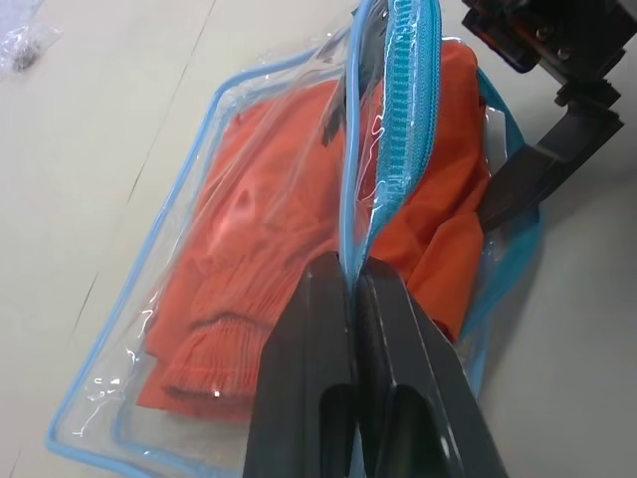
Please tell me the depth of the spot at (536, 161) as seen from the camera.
Around 6.3 inches

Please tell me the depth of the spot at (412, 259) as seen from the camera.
Around 6.3 inches

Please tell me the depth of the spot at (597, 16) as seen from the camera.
Around 5.2 inches

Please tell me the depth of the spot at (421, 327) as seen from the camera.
Around 2.6 inches

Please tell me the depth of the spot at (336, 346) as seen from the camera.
Around 2.4 inches

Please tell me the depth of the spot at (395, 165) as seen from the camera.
Around 3.7 inches

